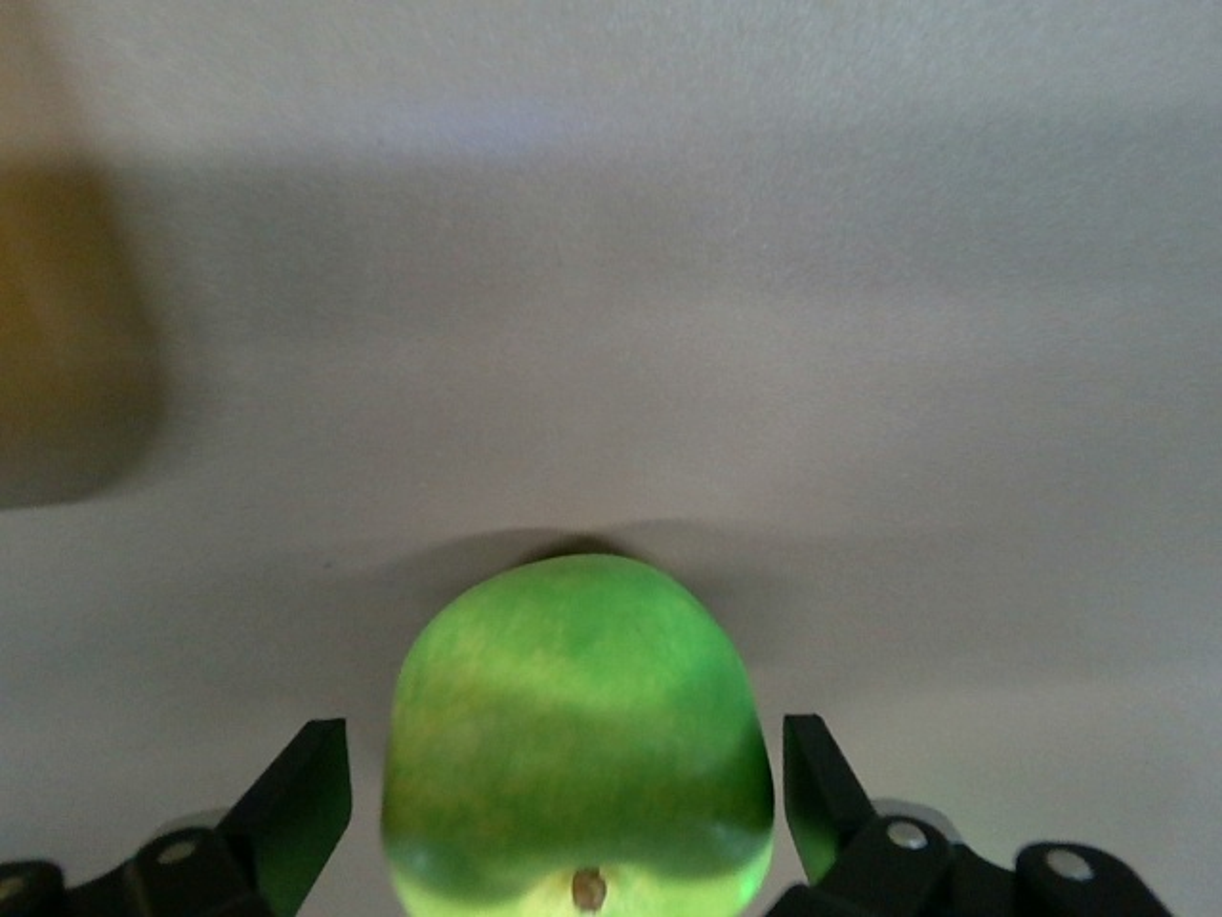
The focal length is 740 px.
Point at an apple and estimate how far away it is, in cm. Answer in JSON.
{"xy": [579, 772], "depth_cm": 12.1}
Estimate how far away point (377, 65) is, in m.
0.129
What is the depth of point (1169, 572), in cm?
19.2
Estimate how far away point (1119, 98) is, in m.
0.139
